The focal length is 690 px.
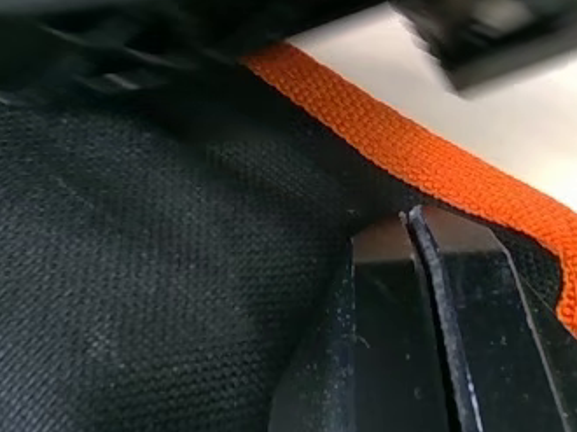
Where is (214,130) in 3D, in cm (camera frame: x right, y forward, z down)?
(-1.1, 10.5, -1.3)

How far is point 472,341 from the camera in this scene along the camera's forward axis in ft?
0.207

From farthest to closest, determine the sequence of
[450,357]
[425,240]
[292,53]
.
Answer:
[292,53] → [425,240] → [450,357]

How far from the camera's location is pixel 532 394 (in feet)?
0.192

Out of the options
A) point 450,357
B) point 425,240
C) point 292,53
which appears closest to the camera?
point 450,357

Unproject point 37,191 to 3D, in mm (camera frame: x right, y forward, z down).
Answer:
(-32, 92, -3)

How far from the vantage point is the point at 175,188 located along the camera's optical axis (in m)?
0.095

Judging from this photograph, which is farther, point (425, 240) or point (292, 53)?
point (292, 53)

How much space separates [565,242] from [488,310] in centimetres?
3.5

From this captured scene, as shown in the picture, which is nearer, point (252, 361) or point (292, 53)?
point (252, 361)

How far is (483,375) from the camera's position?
0.198 feet

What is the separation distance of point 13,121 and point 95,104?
0.011 meters

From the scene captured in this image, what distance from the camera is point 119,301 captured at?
0.083m

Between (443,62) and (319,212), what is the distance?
2.8cm

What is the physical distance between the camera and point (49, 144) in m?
0.097

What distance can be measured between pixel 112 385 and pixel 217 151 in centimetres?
3.8

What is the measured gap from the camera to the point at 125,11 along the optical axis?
0.080m

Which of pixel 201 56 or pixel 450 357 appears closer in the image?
pixel 450 357

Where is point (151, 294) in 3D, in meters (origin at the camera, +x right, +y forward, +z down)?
(-0.016, 0.084, 0.009)

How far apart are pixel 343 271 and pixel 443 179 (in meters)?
0.032

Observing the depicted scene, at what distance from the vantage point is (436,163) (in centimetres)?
10.4

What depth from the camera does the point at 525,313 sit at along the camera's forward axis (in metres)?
0.066

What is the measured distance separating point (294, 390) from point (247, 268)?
2.5 cm
